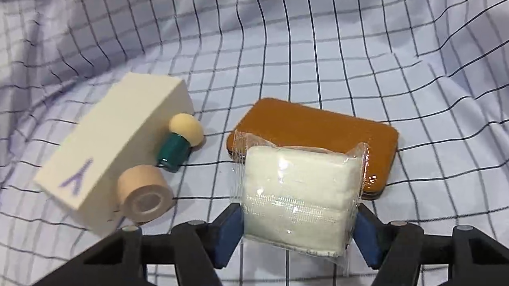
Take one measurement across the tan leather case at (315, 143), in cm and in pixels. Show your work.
Actual span ≈ 15.1 cm
Edges: (239, 121), (391, 166)
Span in the image = sqrt((391 - 239)^2 + (166 - 121)^2) = 159 px
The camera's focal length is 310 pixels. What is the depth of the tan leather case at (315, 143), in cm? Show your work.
Distance from the camera = focal length * actual span / span in the image = 310 * 15.1 / 159 = 29.4 cm
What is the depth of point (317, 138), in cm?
27.6
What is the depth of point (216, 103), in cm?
35.4
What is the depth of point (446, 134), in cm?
27.9
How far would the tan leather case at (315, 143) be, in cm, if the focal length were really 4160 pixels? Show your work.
Distance from the camera = focal length * actual span / span in the image = 4160 * 15.1 / 159 = 395.1 cm
